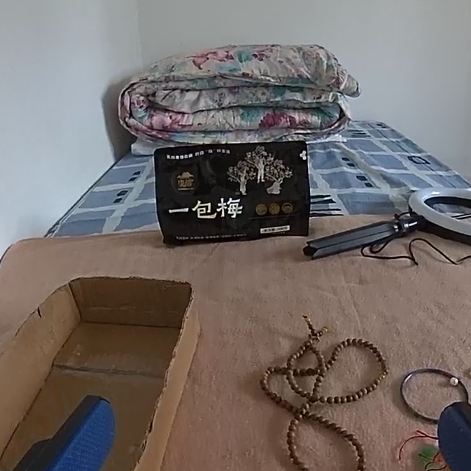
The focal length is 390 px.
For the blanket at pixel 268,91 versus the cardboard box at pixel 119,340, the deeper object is the blanket.
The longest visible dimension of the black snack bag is 23.3 cm.
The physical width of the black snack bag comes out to 14.5 cm.
